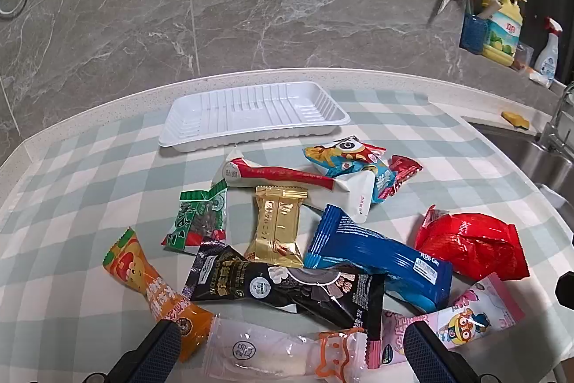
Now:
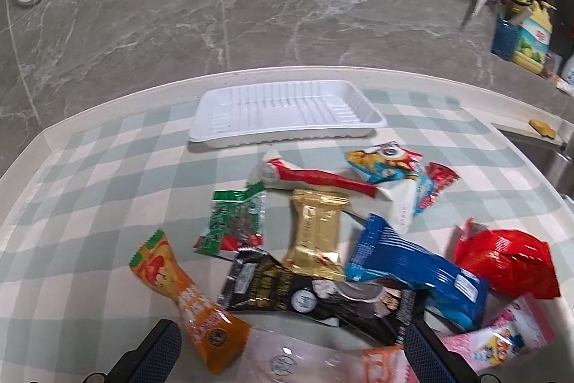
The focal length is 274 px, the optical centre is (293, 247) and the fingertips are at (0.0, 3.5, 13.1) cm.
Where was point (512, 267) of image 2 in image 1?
[476, 250]
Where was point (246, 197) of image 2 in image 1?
[211, 195]
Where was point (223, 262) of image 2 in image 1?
[188, 257]
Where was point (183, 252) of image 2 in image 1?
[152, 250]
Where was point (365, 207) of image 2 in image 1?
[323, 199]
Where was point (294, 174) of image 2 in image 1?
[255, 171]
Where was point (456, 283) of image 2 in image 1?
[415, 267]
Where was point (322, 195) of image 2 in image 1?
[282, 189]
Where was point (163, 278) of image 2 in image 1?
[132, 272]
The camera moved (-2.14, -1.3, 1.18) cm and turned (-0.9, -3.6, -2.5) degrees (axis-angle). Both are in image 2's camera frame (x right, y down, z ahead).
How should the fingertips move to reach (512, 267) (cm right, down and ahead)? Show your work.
In image 1: (476, 250)
Lens distortion: too large to triangulate
Depth by eye: about 20.6 cm
Right of the camera: about 21.6 cm
Down from the camera: about 2.0 cm
Offset = (right, down, depth) - fingertips = (21.6, 2.0, 20.6) - (0.0, 3.5, 13.1) = (21.6, -1.5, 7.5) cm
Between the fingers? no
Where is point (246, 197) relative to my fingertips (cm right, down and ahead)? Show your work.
In image 1: (211, 195)
Lens distortion: too large to triangulate
Depth by eye: about 29.3 cm
Right of the camera: about -5.1 cm
Down from the camera: about -5.5 cm
Offset = (right, down, depth) - fingertips = (-5.1, -5.5, 29.3) - (0.0, 3.5, 13.1) = (-5.1, -9.0, 16.2) cm
Between the fingers? no
